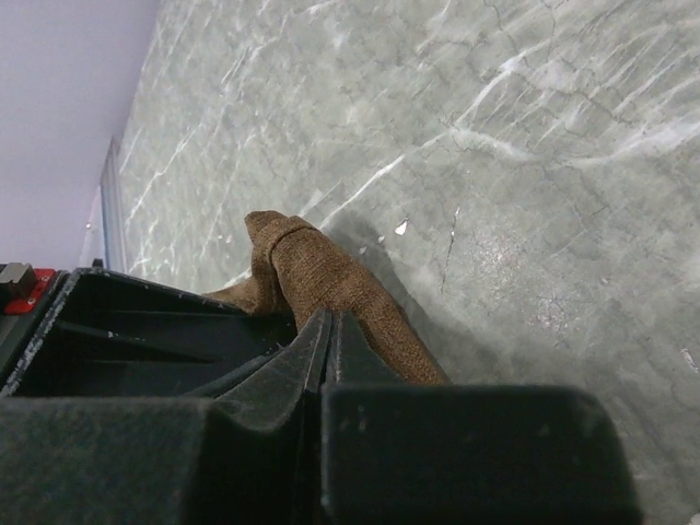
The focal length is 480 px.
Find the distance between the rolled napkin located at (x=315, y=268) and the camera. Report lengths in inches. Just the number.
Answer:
6.2
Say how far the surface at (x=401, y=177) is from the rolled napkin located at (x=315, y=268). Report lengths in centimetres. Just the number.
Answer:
4.2
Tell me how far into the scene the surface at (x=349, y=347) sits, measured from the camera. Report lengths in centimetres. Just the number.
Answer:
10.6
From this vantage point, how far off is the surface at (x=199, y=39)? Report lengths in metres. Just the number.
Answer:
0.345
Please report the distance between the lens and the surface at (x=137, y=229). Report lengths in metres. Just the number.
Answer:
0.456
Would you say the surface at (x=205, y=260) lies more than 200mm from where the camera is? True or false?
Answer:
True.
